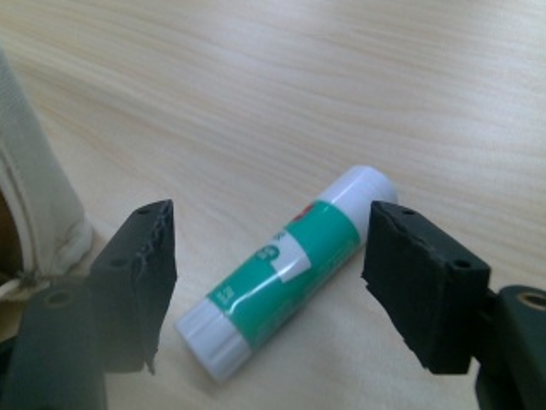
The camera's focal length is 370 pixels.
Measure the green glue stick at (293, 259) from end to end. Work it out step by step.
Real size ≈ 9.6 cm
Opposite edges: (196, 355), (380, 175)
Size in the image = √((380 − 196)² + (355 − 175)²) = 257 px
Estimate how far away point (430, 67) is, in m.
0.22
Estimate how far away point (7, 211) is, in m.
0.12
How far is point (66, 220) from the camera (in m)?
0.14
